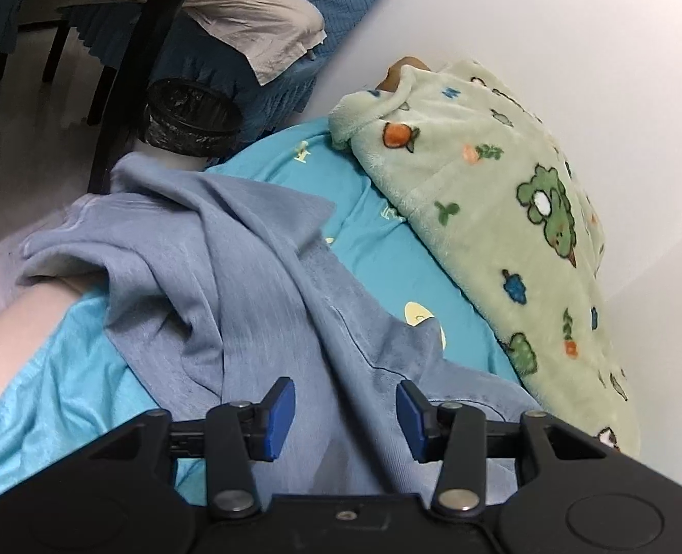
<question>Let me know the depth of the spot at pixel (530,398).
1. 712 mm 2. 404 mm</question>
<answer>2.</answer>
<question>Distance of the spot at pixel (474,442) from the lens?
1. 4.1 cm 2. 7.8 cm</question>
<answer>2.</answer>
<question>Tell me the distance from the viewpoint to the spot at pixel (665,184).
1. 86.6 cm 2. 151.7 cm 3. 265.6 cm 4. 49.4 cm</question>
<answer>1.</answer>
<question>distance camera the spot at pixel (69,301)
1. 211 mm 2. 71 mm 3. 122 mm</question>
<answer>1.</answer>
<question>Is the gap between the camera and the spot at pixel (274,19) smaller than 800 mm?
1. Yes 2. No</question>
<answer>1.</answer>
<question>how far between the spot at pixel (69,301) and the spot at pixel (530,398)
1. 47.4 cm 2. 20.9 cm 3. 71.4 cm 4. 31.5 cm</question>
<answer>1.</answer>
